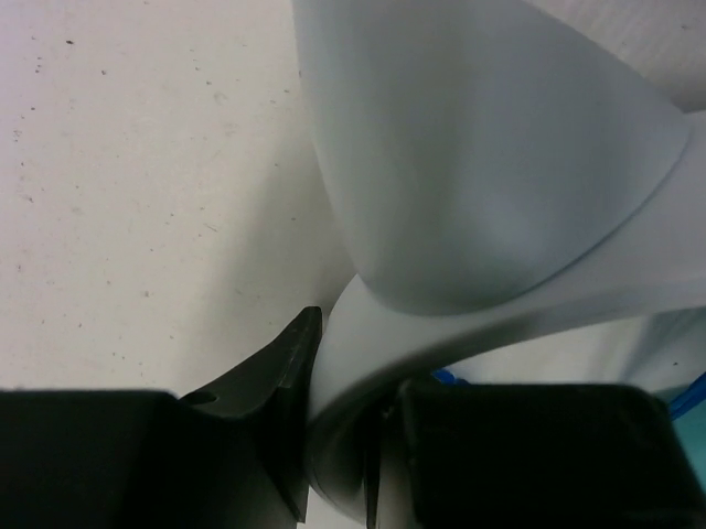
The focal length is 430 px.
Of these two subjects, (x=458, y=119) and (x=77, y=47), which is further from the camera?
(x=77, y=47)

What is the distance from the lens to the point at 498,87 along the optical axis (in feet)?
0.25

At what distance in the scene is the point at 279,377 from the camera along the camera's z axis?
3.42 inches

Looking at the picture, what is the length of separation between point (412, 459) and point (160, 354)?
0.17 m

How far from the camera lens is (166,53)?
0.11 meters

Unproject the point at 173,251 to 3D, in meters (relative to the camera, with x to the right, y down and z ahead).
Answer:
(-0.062, -0.006, 0.146)

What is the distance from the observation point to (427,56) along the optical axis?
80 millimetres

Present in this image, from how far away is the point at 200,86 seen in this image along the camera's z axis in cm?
11.6

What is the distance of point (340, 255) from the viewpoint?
13.7 centimetres

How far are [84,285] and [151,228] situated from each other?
44mm

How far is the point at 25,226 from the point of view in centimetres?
15.2

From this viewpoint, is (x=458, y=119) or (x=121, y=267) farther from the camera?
(x=121, y=267)

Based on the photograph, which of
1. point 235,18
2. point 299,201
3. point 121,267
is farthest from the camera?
point 121,267

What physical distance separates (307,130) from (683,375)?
0.14m

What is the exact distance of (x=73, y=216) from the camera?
146 mm

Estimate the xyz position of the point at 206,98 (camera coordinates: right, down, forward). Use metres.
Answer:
(-0.041, -0.047, 0.117)

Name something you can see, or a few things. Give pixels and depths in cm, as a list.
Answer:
- headphones (474,165): 7.7 cm

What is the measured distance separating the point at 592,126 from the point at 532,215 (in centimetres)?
2.0
